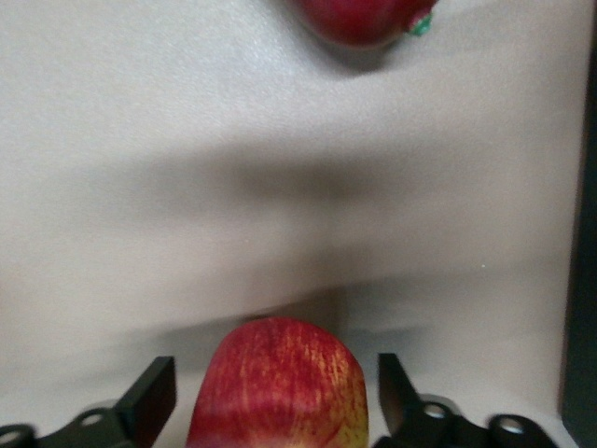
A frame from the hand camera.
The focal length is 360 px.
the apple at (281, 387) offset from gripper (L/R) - 4 mm right
